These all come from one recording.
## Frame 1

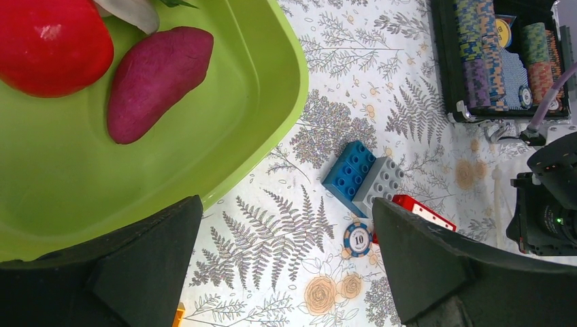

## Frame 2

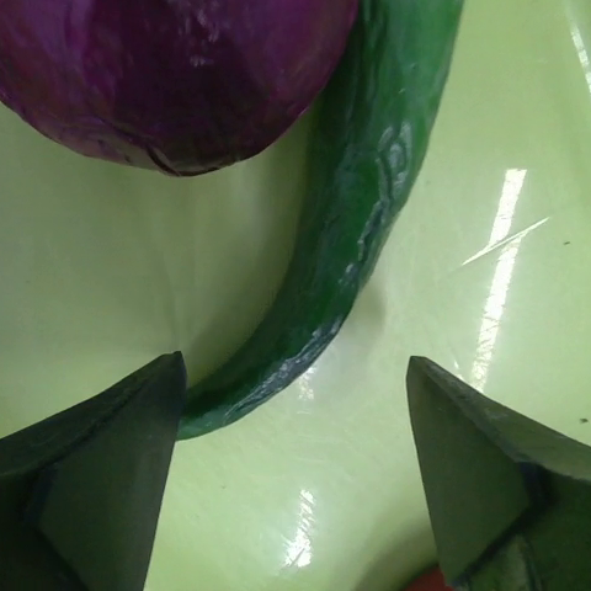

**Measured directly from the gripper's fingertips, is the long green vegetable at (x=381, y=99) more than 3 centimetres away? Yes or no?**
Yes.

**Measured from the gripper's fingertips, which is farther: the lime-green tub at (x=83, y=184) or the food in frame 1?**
The lime-green tub.

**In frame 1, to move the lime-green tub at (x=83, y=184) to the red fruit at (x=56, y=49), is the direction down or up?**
Up.

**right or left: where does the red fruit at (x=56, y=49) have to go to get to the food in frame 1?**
Right.

